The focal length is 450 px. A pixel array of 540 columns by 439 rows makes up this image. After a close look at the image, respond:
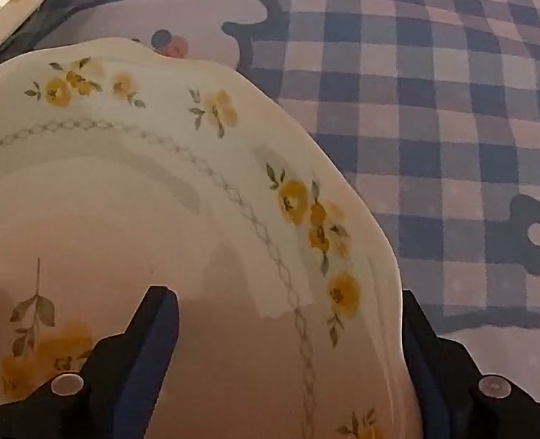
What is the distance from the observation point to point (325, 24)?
6.85 inches

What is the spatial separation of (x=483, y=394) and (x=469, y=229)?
0.245 feet

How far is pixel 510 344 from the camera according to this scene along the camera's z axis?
4.75 inches

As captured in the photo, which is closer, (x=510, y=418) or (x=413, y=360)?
(x=510, y=418)

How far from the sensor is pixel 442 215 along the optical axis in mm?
138

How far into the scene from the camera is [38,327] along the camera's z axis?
0.13 metres

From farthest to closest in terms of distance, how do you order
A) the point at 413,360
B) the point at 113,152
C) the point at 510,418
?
the point at 113,152 > the point at 413,360 > the point at 510,418

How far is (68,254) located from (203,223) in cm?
4.9

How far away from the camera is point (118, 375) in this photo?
0.262ft

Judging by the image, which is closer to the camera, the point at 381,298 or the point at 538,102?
the point at 381,298

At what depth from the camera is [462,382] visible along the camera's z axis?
0.08m

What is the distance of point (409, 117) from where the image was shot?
0.502ft

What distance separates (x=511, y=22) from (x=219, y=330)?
179 mm

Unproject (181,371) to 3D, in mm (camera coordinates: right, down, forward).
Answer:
(-26, 44, 122)

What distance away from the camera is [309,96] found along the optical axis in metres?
0.16

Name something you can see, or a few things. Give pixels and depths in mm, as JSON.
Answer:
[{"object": "worktop", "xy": [533, 123], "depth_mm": 147}]

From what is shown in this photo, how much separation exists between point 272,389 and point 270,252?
37 mm

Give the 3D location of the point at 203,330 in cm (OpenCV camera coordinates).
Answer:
(-1.9, 3.2, 12.4)
